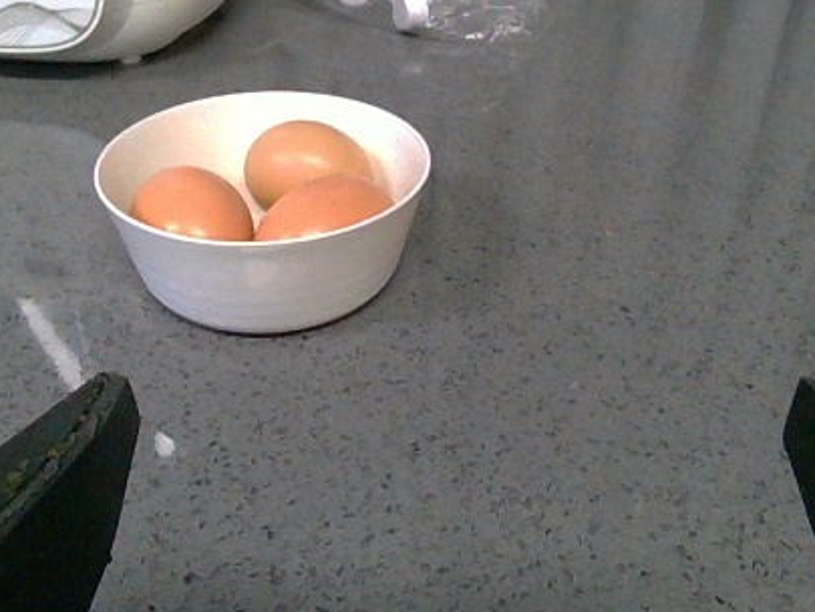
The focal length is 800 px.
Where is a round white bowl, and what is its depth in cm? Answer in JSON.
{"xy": [284, 284], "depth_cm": 25.2}
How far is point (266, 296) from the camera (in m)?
0.26
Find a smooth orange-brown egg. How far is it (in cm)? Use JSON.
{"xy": [186, 200], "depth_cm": 26.8}
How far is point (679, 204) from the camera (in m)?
0.36
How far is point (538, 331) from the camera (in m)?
0.28
